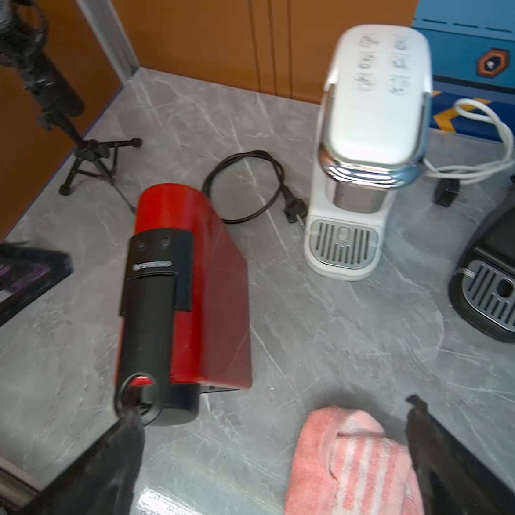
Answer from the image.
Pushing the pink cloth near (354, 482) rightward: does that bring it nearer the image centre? no
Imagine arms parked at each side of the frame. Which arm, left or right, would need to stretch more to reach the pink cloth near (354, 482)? left
